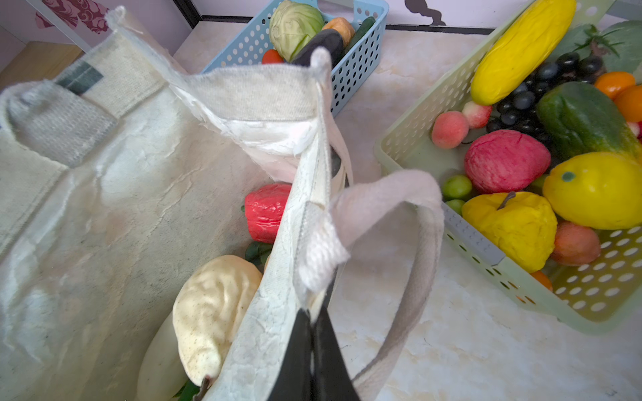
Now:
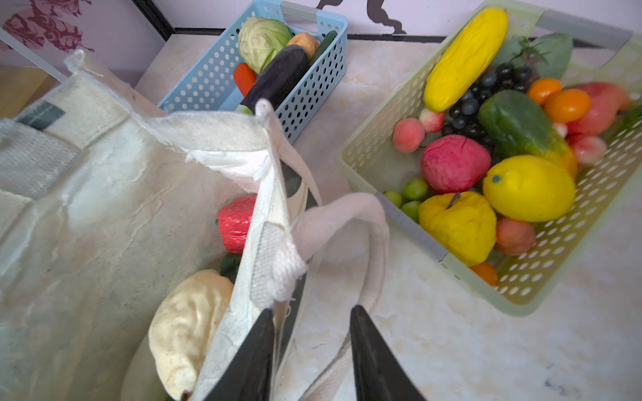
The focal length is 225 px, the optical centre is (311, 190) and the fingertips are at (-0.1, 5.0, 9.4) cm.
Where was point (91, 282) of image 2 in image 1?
[120, 258]
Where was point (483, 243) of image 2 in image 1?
[542, 248]
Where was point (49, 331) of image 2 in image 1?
[80, 304]
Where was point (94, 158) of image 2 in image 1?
[129, 129]
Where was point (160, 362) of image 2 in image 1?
[183, 341]
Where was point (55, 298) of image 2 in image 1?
[86, 271]
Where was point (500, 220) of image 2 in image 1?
[560, 225]
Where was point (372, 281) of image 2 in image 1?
[420, 276]
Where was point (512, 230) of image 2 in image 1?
[574, 237]
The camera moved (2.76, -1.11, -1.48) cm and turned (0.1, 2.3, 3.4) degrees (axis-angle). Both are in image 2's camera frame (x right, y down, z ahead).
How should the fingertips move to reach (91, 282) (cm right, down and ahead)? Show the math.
In image 1: (120, 258)
Lens distortion: small
Corrected for the turn = (120, 258) rotated by (-0.1, -2.3, -3.4) degrees = (108, 273)
Disparity in x = 108 − 91 = 17 px
Pixels from centre = 108 − 311 = -203 px
Depth = (focal length × move right − pixels from centre × move ahead) / disparity = (225 × 2.76 − (-203) × (-1.48)) / 17 = (621 − 300.44) / 17 = 320.56 / 17 = 18.9 cm
Right of the camera ≈ -18.5 cm
Down from the camera ≈ 7.3 cm
Offset = (right, down, depth) − fingertips = (-18.5, 7.3, 18.9) − (-0.1, 5.0, 9.4) = (-18.4, 2.3, 9.5) cm
Between the fingers? no
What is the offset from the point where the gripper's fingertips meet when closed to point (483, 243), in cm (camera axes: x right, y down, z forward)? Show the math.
In image 1: (542, 248)
Lens distortion: small
Corrected for the turn = (542, 248) rotated by (-0.1, -2.3, -3.4) degrees = (527, 233)
Disparity in x = 527 − 483 = 44 px
Pixels from centre = 527 − 311 = 216 px
Depth = (focal length × move right − pixels from centre × move ahead) / disparity = (225 × 2.76 − 216 × (-1.48)) / 44 = (621 − (-319.68)) / 44 = 940.68 / 44 = 21.4 cm
Right of the camera ≈ 16.4 cm
Down from the camera ≈ 4.8 cm
Offset = (right, down, depth) − fingertips = (16.4, 4.8, 21.4) − (-0.1, 5.0, 9.4) = (16.5, -0.2, 12.0) cm
Between the fingers? no
